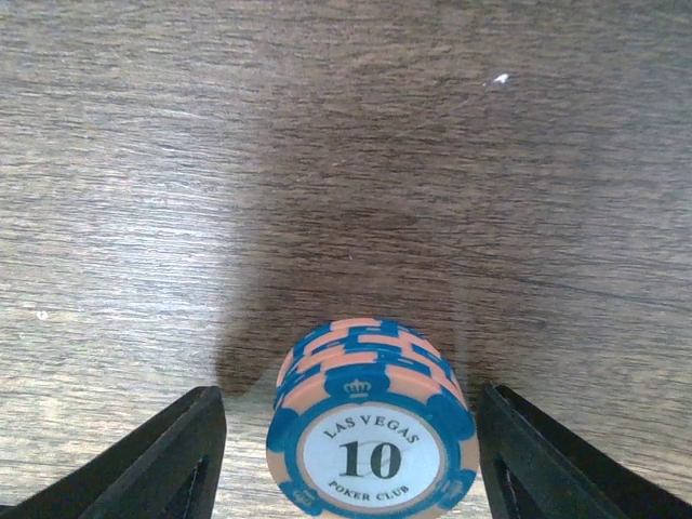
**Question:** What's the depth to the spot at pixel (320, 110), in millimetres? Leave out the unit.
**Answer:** 75

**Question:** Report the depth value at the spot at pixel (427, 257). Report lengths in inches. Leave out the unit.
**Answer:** 3.3

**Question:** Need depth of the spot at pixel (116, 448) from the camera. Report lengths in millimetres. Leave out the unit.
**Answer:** 64

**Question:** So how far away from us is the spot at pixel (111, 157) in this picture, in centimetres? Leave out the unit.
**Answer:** 8.0

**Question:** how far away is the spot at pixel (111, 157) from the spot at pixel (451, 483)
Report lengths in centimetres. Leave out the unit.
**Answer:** 9.0

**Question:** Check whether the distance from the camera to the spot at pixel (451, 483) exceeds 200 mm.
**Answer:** No

